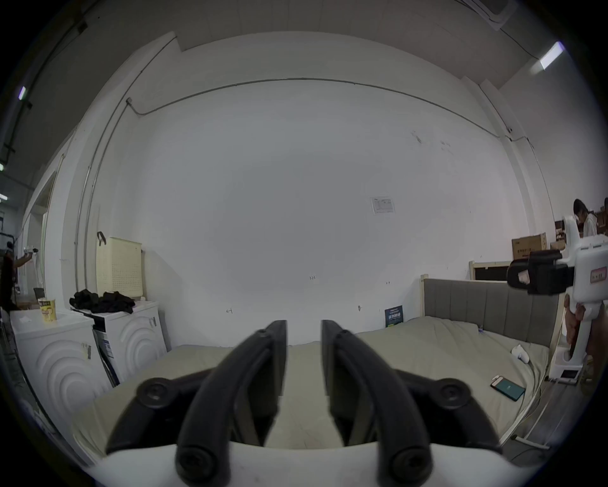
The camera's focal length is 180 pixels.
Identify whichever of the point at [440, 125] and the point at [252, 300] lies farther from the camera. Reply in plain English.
That would be the point at [440, 125].
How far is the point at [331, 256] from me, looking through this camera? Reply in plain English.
Somewhere near 4.4 feet.
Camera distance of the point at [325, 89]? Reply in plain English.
The camera is 5.1 feet from the point at [325, 89].
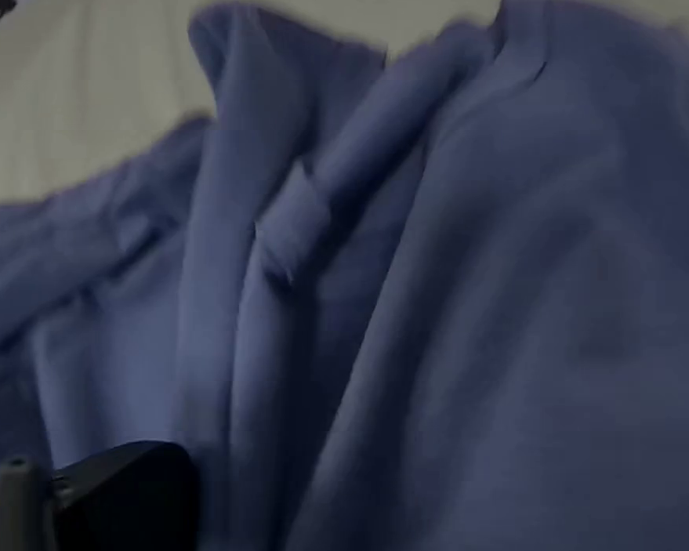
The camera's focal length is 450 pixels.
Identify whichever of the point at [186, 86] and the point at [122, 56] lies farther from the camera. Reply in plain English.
That would be the point at [122, 56].
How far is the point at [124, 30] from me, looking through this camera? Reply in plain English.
Somewhere near 0.9 feet.
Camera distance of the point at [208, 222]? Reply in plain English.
The camera is 0.4 feet from the point at [208, 222].
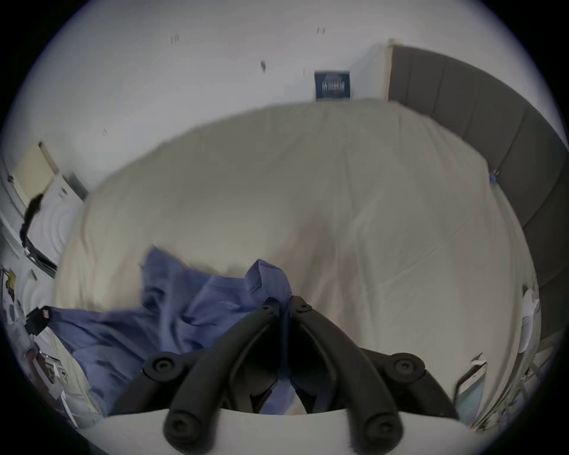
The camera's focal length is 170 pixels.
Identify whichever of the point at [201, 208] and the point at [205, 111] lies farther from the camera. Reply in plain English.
That would be the point at [205, 111].
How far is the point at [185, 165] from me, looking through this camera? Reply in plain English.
Somewhere near 1.4 feet.
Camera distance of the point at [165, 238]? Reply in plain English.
The camera is 0.9 feet from the point at [165, 238].
